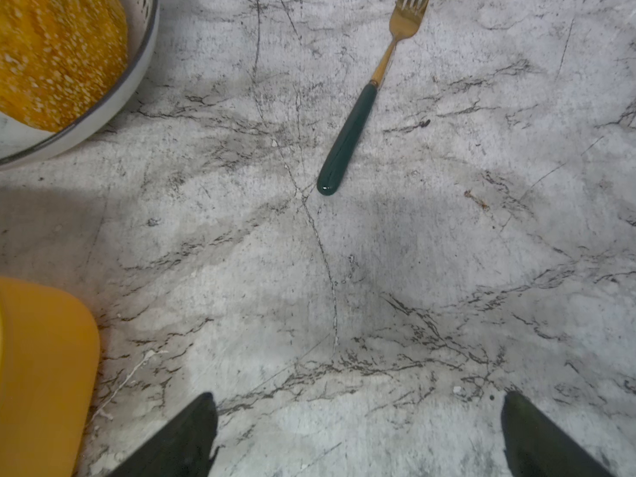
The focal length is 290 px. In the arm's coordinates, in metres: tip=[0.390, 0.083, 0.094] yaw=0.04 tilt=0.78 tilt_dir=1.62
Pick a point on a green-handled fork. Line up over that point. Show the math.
Green-handled fork: pixel (349, 139)
Spot straight below the gripper: (363, 385)
Offset right in the image: about -0.010 m
Offset up in the image: about 0.146 m
Image right, in the arm's axes = (cos(yaw), sin(yaw)) = (cos(0.04), sin(0.04)) = (0.999, 0.040)
Image up, in the arm's axes = (-sin(yaw), cos(yaw)) = (-0.040, 0.999)
Move = offset right * image right + offset up * image up = -0.010 * (0.999, 0.040) + 0.146 * (-0.040, 0.999) = (-0.016, 0.145) m
Target = tip + move = (0.390, 0.083) + (-0.016, 0.145) = (0.374, 0.228) m
Distance to move = sqrt((-0.016)^2 + 0.145^2) = 0.146 m
Already lined up (within 0.02 m)? 0.146 >= 0.02, so no
